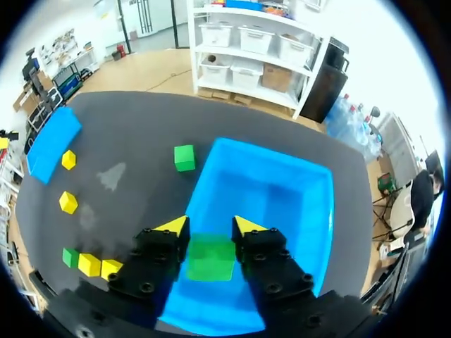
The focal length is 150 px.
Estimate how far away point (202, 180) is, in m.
0.16
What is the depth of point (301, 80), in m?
1.25
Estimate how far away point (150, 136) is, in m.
0.28
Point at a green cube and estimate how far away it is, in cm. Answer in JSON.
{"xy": [184, 153], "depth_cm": 22.6}
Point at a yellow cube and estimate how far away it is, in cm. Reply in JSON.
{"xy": [110, 265], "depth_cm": 13.1}
